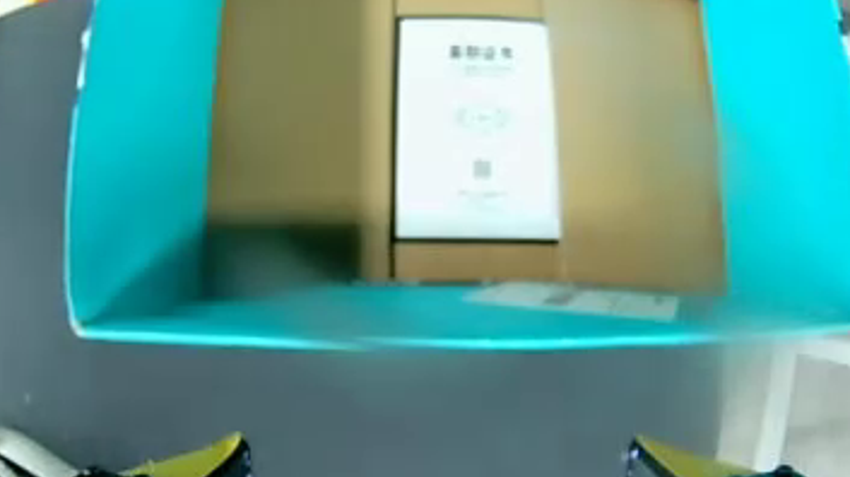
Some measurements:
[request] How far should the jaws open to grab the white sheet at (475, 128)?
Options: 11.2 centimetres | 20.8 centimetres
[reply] 11.2 centimetres
